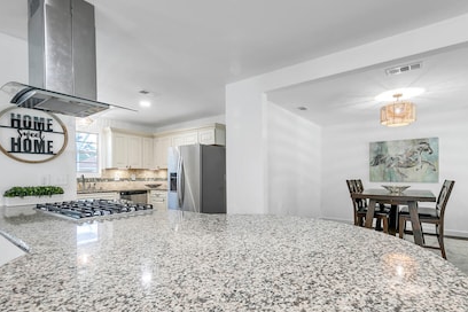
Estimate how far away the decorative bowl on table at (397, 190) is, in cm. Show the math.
Edges: (381, 186), (410, 186)
Actual size ≈ 38.9 cm
Size in pixels = 410 - 381 = 29 px
Focal length ≈ 280 px
Distance = focal length * actual size / size in pixels = 280 * 38.9 / 29 = 375.6 cm
